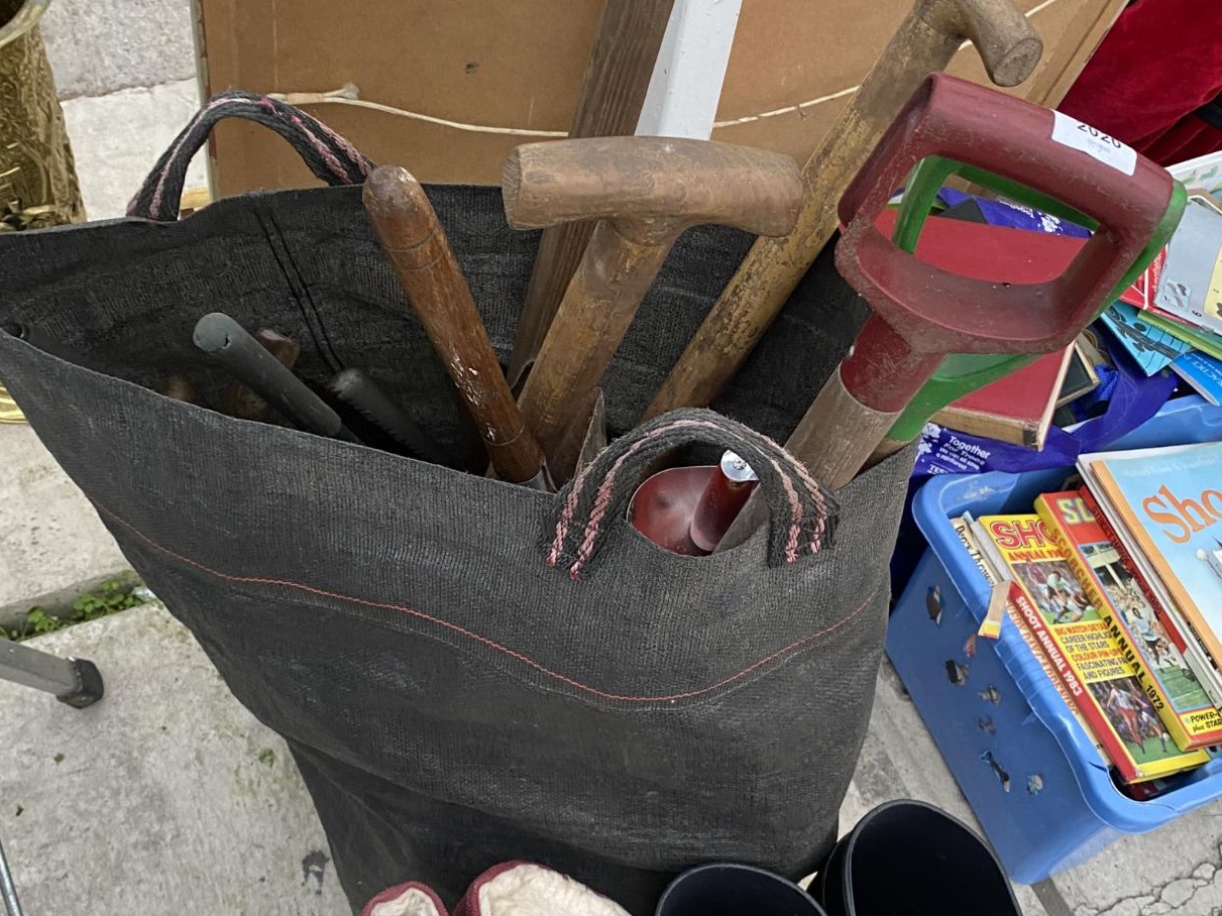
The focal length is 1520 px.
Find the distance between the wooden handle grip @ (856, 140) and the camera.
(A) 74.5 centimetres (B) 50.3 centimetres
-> (A) 74.5 centimetres
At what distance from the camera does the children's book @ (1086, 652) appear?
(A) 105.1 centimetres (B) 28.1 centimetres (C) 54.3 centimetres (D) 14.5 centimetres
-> (A) 105.1 centimetres
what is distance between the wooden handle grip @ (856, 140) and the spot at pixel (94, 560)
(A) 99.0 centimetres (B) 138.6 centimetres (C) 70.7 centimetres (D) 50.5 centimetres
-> (C) 70.7 centimetres
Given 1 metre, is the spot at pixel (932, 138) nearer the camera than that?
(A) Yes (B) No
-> (A) Yes
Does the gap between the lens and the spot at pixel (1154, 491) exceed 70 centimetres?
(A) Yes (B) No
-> (A) Yes
